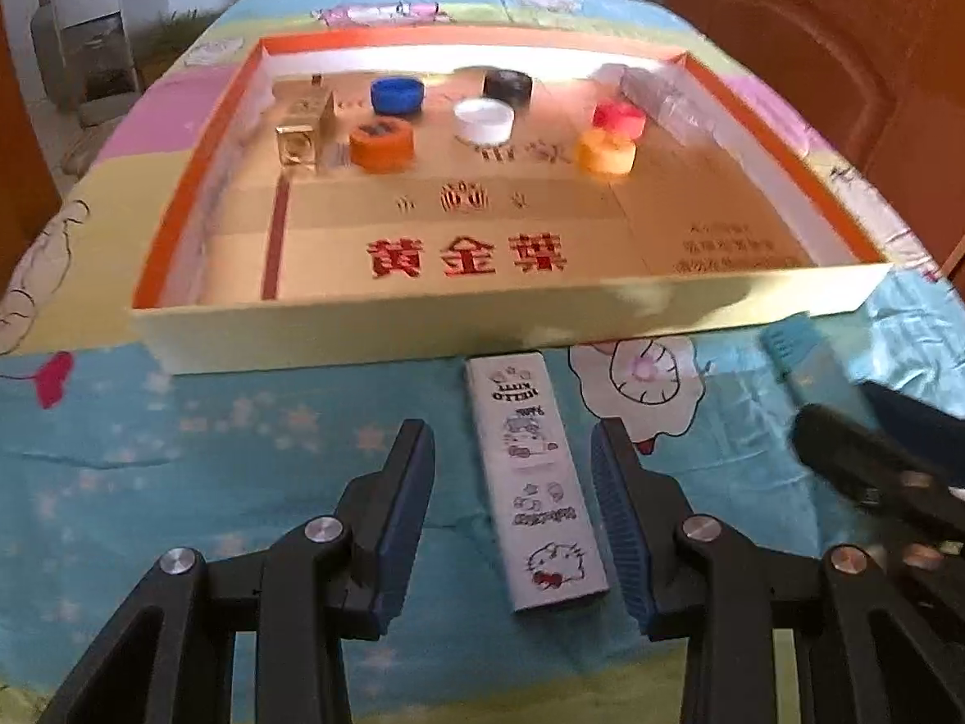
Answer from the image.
With the gold box seen at (298, 140) as reference, answer right or left: where is the cardboard tray seen at (522, 321) in the image? Return JSON.
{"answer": "right"}
Which 3D move takes the gold box seen at (298, 140) to the white Hello Kitty case seen at (539, 484), stated as camera left/right, up/down and forward/back distances? Report lengths in centimetres. Use signs: + is right and down and forward. Return JSON.
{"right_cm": 10.5, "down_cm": 12.3, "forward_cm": -7.6}
Fingers open to 1 centimeter. Is the white Hello Kitty case seen at (539, 484) too wide for them? Return JSON.
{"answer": true}
